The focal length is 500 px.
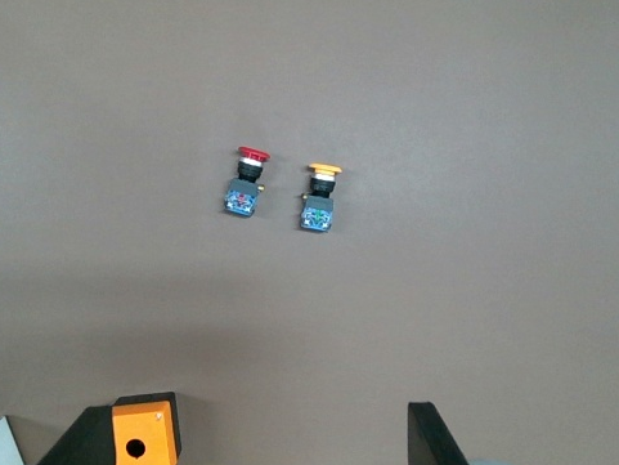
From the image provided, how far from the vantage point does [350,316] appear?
0.622 meters

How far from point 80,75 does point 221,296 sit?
31.7 cm

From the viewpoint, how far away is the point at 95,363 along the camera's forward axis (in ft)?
1.999

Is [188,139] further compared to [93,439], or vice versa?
[188,139]

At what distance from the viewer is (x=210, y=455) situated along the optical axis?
2.051 ft

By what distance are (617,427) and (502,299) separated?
228mm

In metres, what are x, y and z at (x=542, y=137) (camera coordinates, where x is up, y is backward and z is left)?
(0.118, -0.619, -0.287)

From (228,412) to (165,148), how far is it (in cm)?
33.7

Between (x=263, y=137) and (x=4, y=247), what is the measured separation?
0.344 metres

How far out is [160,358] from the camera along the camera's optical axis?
61.3 centimetres

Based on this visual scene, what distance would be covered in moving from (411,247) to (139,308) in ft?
1.126

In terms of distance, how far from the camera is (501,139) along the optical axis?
61.7 cm

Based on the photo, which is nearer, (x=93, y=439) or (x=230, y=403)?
(x=93, y=439)

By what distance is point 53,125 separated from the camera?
1.927 feet

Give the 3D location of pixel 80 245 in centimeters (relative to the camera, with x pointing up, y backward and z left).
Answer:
(-1.6, -59.9, 28.0)

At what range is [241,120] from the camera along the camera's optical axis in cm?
59.9

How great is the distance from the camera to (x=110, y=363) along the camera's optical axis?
2.002ft

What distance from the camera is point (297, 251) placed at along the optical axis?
61.3 centimetres

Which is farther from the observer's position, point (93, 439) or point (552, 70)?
point (552, 70)

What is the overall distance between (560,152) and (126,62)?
0.541 metres

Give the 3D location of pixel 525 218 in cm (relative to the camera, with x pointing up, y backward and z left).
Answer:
(1.8, -62.5, -26.8)
